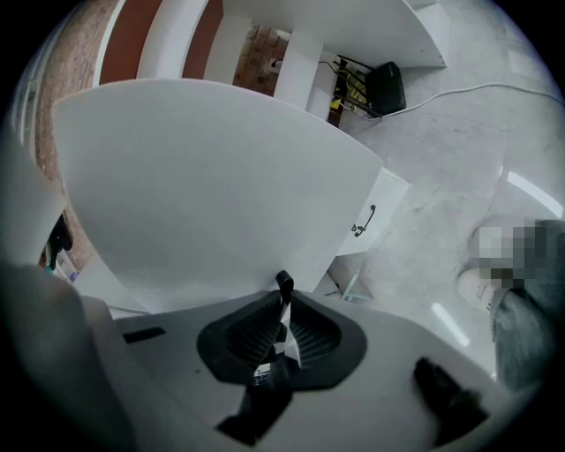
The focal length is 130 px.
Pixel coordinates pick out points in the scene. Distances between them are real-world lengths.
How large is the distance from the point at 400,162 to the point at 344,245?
375 mm

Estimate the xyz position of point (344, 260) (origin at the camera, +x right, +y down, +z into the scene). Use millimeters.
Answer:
(317, 190, 649)

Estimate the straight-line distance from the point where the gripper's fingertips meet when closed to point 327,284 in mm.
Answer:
663

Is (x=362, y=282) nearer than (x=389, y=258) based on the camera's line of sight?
No

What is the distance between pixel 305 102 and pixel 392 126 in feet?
1.25

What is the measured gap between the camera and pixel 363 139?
513mm

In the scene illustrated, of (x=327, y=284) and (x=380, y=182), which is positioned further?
(x=327, y=284)

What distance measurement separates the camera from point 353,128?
55.9cm

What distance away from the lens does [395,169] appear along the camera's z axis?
39.0 centimetres

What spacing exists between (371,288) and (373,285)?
2.0 centimetres

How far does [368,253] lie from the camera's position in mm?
517

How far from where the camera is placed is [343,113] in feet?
1.98

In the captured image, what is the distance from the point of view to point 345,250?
0.45m

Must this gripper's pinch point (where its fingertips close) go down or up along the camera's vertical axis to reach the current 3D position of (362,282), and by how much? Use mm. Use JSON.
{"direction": "down", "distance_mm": 211}

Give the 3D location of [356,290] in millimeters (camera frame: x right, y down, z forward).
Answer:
(324, 298, 520)

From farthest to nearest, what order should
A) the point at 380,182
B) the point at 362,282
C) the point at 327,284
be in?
the point at 327,284, the point at 362,282, the point at 380,182

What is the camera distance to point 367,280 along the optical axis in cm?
50.9

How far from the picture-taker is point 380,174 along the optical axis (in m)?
0.28

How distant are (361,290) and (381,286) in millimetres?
103

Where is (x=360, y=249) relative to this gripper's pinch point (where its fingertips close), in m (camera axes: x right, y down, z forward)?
(0.313, 0.046, 0.379)

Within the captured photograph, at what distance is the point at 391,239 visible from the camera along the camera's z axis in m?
0.42

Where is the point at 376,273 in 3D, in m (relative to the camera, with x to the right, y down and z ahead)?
(0.383, 0.202, 0.471)

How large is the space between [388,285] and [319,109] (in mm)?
917

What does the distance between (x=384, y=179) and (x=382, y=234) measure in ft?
0.84

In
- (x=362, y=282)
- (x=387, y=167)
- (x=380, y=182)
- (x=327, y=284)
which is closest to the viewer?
(x=380, y=182)
